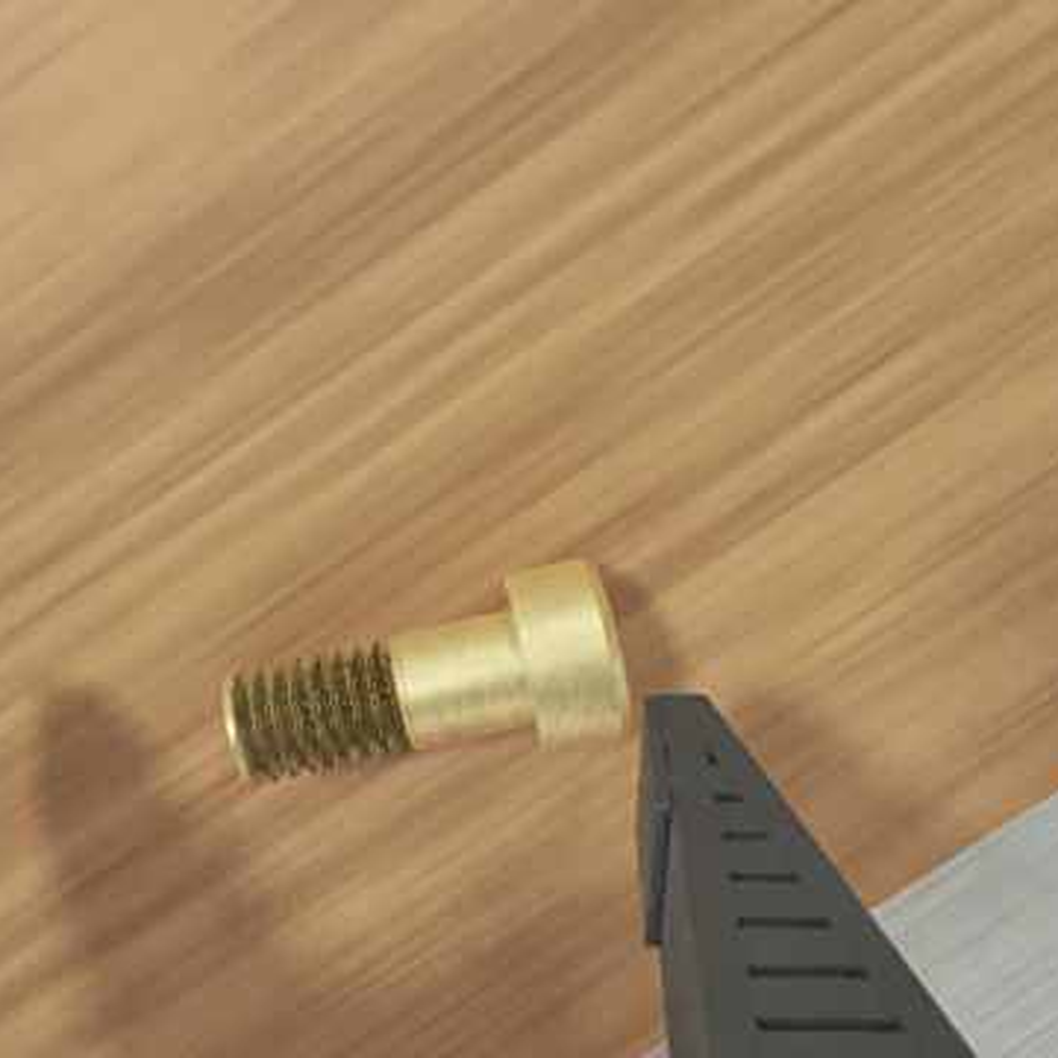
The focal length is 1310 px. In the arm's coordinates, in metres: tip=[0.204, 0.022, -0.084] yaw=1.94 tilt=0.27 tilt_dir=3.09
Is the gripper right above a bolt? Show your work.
Bolt: at (445, 683)
Where the gripper would land: (295, 726)
Error right in the picture ≈ 0.014 m
Error up in the picture ≈ 0.004 m
Picture right, in the arm's axes = (cos(yaw), sin(yaw)) = (cos(1.94), sin(1.94)) = (-0.361, 0.933)
Picture up, in the arm's axes = (-sin(yaw), cos(yaw)) = (-0.933, -0.361)
Move = error right × picture right + error up × picture up = 0.014 × (-0.361, 0.933) + 0.004 × (-0.933, -0.361) = (-0.009, 0.012) m
Target = tip + move = (0.204, 0.022) + (-0.009, 0.012) = (0.195, 0.034) m
Length of the move = √((-0.009)² + 0.012²) = 0.015 m
Lined up (within 0.02 m)? 0.015 < 0.02, so yes
